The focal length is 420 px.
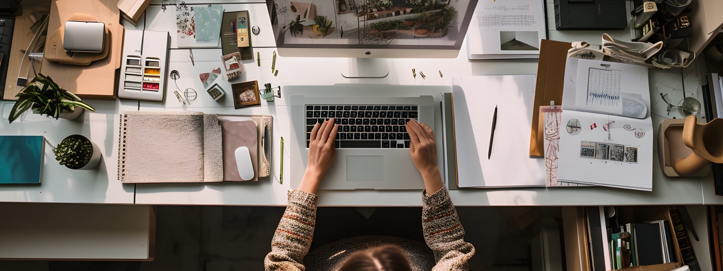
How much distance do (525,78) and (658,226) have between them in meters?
0.55

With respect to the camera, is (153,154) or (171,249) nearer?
(153,154)

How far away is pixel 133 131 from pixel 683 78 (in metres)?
1.56

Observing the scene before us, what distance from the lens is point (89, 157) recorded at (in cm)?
110

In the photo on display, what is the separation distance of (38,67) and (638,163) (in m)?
1.69

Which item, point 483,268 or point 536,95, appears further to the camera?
point 483,268

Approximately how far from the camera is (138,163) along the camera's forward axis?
1.13m

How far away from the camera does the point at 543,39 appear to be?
1.20 metres

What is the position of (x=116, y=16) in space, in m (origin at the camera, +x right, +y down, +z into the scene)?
(-0.71, -0.35, 1.22)

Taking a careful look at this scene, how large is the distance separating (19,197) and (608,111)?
1618 millimetres

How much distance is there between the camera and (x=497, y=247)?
5.87 ft

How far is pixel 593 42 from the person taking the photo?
48.8 inches

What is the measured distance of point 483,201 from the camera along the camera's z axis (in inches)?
44.9

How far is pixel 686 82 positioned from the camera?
120 centimetres

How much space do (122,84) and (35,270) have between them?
1170 millimetres

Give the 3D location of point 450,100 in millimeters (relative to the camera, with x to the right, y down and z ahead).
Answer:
(254, -99, 1190)

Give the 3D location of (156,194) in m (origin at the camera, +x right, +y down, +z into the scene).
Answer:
(-0.55, 0.16, 1.14)

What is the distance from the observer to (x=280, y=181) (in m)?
1.16

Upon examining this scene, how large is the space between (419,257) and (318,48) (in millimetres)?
683

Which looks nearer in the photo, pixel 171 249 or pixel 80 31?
pixel 80 31

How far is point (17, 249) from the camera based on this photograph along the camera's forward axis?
1.22 metres
